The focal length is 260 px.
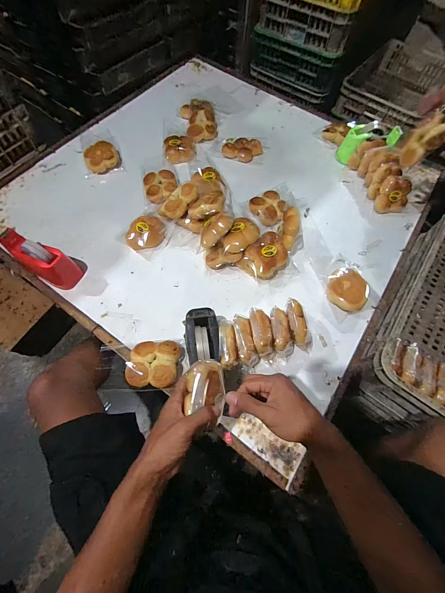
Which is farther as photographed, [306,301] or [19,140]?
[19,140]

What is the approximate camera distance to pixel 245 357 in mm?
557

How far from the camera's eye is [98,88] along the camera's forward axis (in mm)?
1020

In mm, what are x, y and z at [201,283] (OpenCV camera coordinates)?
(-59, -37, 733)

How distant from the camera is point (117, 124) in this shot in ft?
3.164

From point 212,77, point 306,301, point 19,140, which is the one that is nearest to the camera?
point 306,301

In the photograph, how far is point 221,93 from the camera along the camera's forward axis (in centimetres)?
108.0

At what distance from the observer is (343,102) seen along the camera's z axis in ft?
4.157

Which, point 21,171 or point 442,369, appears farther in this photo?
point 21,171

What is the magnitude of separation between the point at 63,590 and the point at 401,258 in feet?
3.163

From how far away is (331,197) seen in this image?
34.96 inches

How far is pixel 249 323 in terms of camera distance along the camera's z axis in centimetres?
59.3

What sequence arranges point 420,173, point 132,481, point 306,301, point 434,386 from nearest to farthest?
1. point 132,481
2. point 434,386
3. point 306,301
4. point 420,173

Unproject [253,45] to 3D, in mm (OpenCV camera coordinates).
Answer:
(140, -1152, 1209)

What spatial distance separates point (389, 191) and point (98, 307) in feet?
3.031

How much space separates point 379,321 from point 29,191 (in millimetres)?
1106

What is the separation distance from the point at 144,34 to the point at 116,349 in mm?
1206

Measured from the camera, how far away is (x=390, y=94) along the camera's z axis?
1.482 metres

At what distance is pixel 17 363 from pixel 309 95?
5.216 ft

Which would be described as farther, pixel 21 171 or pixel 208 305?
pixel 21 171

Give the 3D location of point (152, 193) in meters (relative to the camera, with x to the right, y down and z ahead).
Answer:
(-0.217, -0.320, 0.819)

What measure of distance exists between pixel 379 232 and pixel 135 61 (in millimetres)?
1148

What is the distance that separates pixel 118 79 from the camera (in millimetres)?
1054
